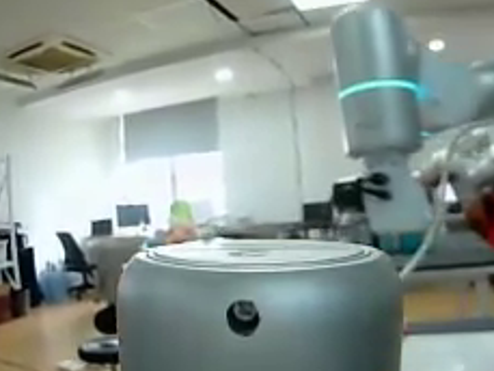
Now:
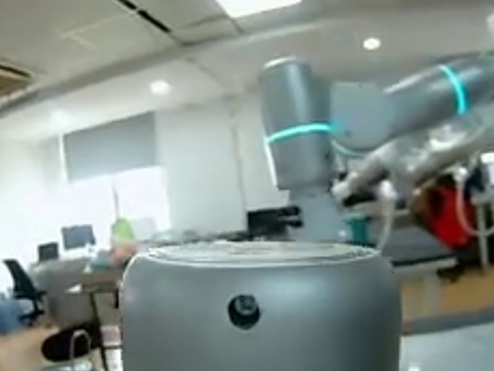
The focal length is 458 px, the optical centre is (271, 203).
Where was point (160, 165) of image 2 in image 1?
[219, 151]
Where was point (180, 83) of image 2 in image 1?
[244, 71]
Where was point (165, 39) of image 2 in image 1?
[232, 28]
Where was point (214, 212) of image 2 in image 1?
[271, 201]
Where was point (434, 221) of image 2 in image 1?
[489, 227]
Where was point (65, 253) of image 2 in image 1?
[119, 230]
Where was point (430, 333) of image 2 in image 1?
[481, 333]
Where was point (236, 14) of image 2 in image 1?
[303, 6]
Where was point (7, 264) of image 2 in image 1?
[60, 236]
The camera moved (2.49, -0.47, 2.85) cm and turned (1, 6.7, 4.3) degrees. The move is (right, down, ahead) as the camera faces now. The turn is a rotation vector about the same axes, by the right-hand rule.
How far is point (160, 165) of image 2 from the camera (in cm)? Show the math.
Match in image 1: (219, 151)
Lens distortion: small
With the camera's turn undone = (219, 151) rotated by (-1, -6.7, -4.3) degrees = (160, 164)
Shift in y = 164 - 165 = -1 px, too small to triangulate
Estimated depth ≈ 514.2 cm
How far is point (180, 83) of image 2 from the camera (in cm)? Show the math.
Match in image 1: (244, 71)
Lens distortion: too large to triangulate
Estimated depth ≈ 475.3 cm
